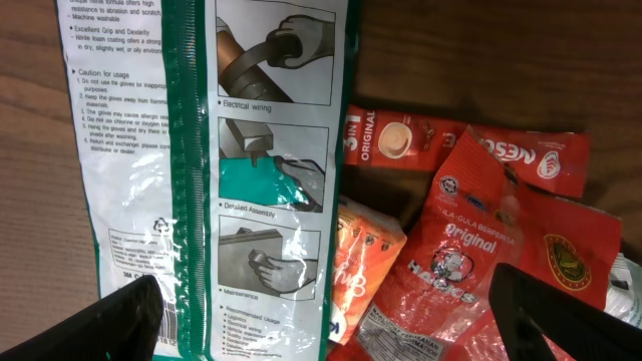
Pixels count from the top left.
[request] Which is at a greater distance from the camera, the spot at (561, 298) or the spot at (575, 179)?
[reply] The spot at (575, 179).
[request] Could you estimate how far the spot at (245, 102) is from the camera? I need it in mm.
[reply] 140 mm.
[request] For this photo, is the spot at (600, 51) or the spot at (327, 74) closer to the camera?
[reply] The spot at (327, 74).
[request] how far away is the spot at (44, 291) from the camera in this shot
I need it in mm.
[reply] 193 mm.
